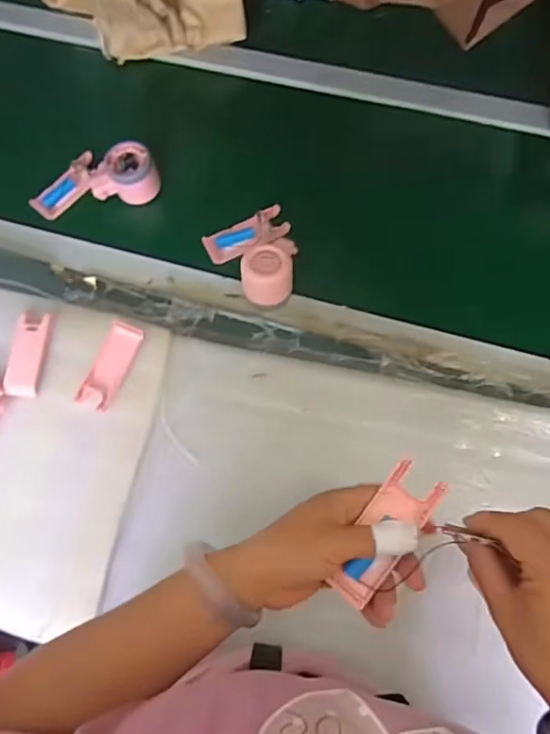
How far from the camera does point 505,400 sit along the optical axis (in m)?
0.58

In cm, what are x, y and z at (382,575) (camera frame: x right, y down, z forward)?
(7.5, 14.5, 36.2)

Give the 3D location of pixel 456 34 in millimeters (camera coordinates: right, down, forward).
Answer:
(236, -430, 705)

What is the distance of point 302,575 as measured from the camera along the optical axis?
346 mm

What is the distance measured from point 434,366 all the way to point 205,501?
0.979 feet

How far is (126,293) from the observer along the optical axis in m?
0.66

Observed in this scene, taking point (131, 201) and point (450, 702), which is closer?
point (450, 702)

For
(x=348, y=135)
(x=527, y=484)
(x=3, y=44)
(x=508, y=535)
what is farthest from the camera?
(x=348, y=135)

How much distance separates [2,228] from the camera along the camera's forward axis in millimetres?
707

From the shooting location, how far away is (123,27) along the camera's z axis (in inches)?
29.33

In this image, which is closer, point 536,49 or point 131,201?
point 131,201

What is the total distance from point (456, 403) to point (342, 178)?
532mm

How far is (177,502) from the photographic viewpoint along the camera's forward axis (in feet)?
1.90

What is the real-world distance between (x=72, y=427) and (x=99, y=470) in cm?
5.8

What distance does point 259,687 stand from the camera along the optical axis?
28.5 cm

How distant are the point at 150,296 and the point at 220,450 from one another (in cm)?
20.9

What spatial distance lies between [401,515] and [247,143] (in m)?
0.72

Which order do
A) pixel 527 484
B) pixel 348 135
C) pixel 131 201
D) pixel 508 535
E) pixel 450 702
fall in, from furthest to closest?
pixel 348 135 → pixel 131 201 → pixel 527 484 → pixel 450 702 → pixel 508 535

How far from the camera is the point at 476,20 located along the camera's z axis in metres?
0.69

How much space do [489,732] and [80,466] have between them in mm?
466

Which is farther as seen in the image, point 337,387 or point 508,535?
point 337,387

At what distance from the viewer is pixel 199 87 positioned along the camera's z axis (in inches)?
32.66

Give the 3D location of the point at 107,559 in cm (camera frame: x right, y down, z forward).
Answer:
(-17.7, 20.3, 55.4)
